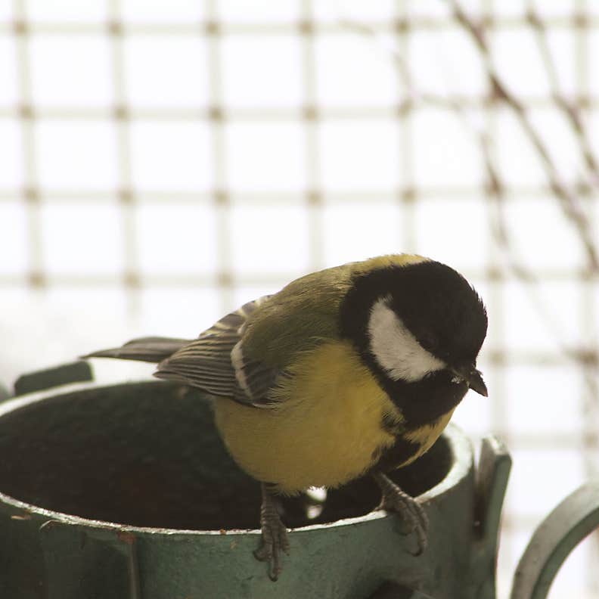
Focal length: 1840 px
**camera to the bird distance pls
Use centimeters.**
48.7 centimeters

